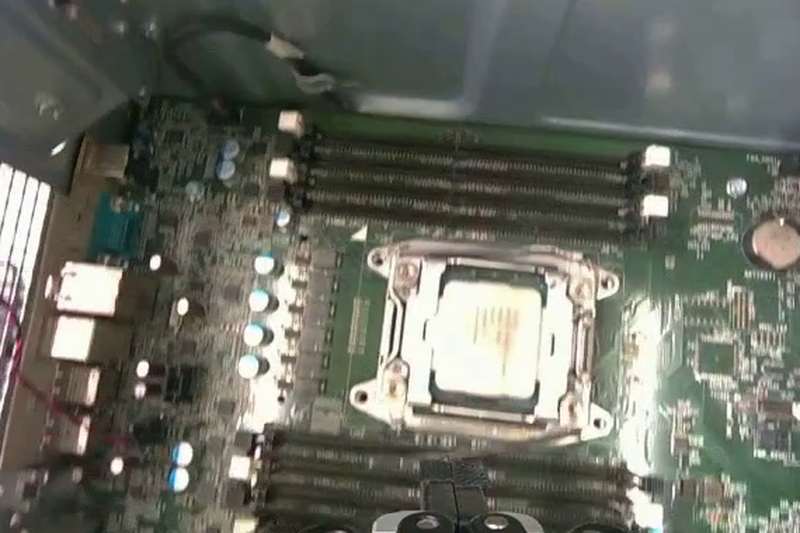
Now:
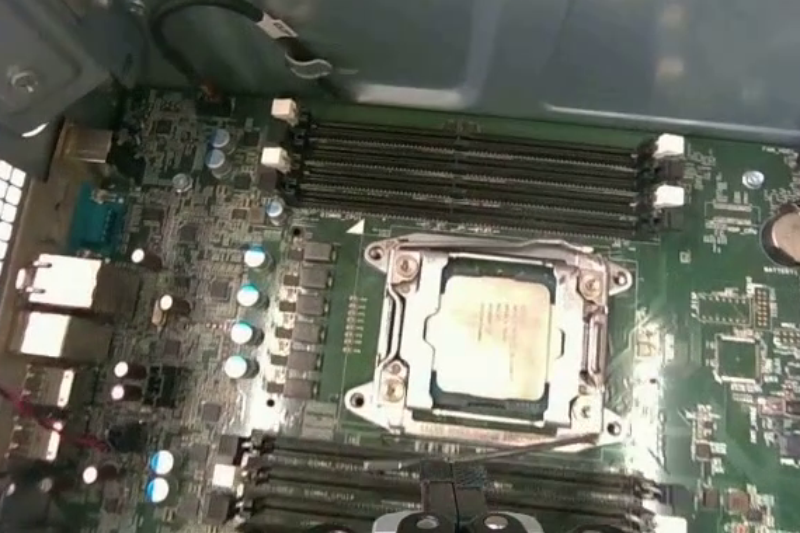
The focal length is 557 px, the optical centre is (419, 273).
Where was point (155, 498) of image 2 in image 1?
[176, 486]
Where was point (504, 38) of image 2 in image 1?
[499, 60]
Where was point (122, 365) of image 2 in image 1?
[143, 364]
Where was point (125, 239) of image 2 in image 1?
[142, 244]
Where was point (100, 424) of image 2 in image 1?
[123, 417]
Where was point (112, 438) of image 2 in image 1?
[137, 432]
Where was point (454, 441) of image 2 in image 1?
[451, 434]
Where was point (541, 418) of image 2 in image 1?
[531, 414]
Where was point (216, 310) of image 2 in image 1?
[229, 313]
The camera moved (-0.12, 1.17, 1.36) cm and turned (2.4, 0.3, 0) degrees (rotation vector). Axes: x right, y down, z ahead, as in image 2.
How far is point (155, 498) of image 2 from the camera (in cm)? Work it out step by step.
Match in image 1: (176, 486)
Lens distortion: small
With the camera's turn undone = (176, 486) rotated by (-2.4, -0.3, 0) degrees = (168, 514)
Parallax in y = 514 - 498 = 16 px
Pixels from centre = 514 - 273 = 241 px
Depth = (focal length * move down - pixels from centre * move ahead) / parallax = (557 * 1.17 - 241 * 1.36) / 16 = (651.69 - 327.76) / 16 = 323.93 / 16 = 20.2 cm
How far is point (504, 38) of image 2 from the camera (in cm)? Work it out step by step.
Match in image 1: (499, 60)
Lens distortion: small
With the camera's turn undone = (499, 60) rotated by (-2.4, -0.3, 0) degrees = (495, 86)
Parallax in y = 86 - 38 = 48 px
Pixels from centre = 86 - 273 = -187 px
Depth = (focal length * move down - pixels from centre * move ahead) / parallax = (557 * 1.17 - (-187) * 1.36) / 48 = (651.69 - (-254.32)) / 48 = 906.01 / 48 = 18.9 cm
